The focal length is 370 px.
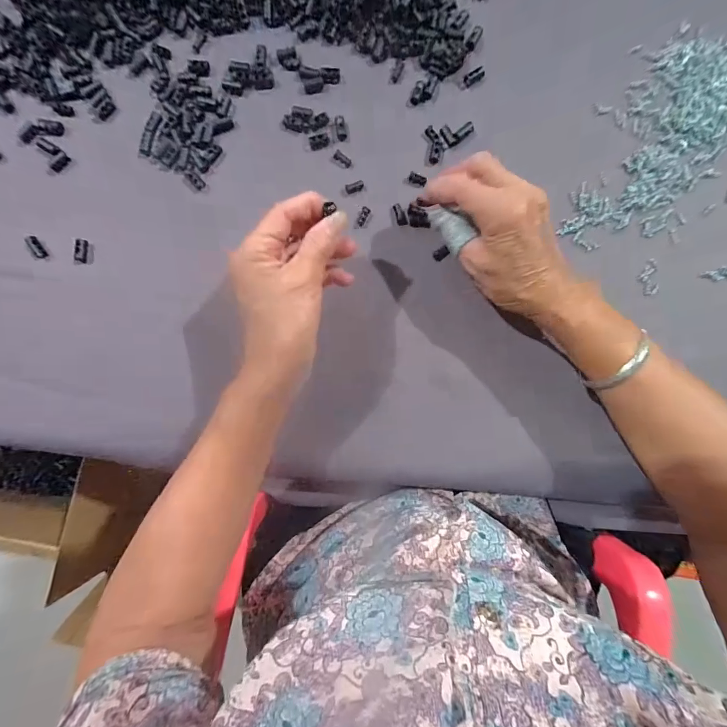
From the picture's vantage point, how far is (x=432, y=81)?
13.42 inches

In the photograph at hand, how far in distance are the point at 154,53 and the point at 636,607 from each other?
696 mm

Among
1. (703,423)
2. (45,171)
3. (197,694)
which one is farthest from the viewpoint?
(45,171)

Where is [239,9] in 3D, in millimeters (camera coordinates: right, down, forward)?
(-113, -324, 341)

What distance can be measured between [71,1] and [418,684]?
0.590 metres

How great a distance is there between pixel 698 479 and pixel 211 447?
1.115 feet

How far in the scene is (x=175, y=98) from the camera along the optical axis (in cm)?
33.8

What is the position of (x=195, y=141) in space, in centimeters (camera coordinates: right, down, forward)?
(-15.2, -20.1, 33.6)

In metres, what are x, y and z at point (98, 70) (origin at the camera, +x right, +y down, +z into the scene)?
(-0.244, -0.270, 0.343)

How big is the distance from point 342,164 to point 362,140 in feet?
0.098

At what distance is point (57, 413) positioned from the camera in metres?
0.368

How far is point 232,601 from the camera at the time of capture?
0.334 m

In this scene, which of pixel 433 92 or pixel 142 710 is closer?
pixel 142 710

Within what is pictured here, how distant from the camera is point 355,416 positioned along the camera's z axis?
31.4 cm

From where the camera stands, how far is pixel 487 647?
20.4 cm

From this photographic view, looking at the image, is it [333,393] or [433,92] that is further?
[433,92]

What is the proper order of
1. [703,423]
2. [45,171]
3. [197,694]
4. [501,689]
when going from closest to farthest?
[501,689], [197,694], [703,423], [45,171]

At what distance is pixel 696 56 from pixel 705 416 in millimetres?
348

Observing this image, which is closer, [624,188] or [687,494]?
[687,494]

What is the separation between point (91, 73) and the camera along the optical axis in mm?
343

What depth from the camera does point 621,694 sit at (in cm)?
18.4

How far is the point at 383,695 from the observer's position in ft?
0.605

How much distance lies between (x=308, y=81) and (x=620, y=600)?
1.943ft
